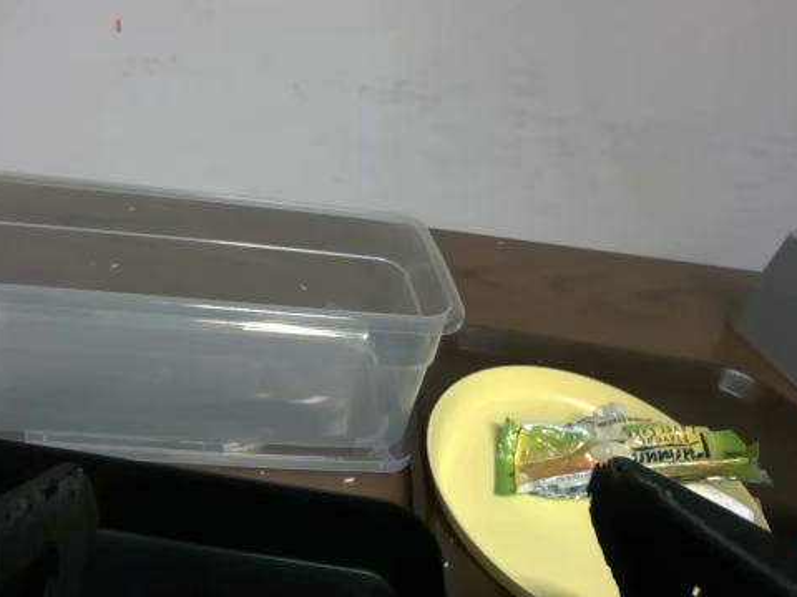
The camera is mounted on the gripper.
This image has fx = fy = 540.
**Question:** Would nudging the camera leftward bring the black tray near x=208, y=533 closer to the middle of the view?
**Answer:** yes

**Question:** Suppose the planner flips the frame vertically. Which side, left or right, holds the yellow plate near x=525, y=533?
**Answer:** right

